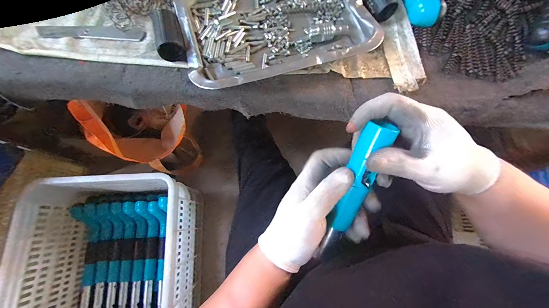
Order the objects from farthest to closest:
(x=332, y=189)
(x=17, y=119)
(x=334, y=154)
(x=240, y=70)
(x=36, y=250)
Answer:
(x=17, y=119)
(x=36, y=250)
(x=240, y=70)
(x=334, y=154)
(x=332, y=189)

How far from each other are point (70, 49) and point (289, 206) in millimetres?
367

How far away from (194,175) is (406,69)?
2.307 feet

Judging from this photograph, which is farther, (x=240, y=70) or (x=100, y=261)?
(x=100, y=261)

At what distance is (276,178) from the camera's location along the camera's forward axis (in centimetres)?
54.5

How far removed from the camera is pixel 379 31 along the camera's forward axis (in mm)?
293

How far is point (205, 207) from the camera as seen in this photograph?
83.0cm

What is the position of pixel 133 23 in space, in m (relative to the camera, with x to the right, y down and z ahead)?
(-0.202, -0.188, 0.331)

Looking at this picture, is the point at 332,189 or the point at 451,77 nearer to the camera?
the point at 332,189

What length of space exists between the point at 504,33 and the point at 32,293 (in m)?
1.05

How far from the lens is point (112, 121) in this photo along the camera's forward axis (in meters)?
0.67

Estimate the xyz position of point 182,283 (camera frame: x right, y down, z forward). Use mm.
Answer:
(-245, 346, 615)

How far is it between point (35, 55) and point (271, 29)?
1.066ft

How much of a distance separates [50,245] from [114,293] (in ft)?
0.69

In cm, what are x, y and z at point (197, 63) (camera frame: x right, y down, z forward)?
(-10.1, -11.8, 30.0)

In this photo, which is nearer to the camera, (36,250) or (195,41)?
(195,41)

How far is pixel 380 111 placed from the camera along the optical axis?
194mm

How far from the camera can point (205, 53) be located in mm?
310

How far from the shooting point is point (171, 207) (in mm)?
548

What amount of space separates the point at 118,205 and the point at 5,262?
23.3cm

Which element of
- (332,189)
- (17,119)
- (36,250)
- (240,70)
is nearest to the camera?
(332,189)

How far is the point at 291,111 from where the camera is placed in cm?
34.3

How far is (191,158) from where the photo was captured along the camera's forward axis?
2.487 feet
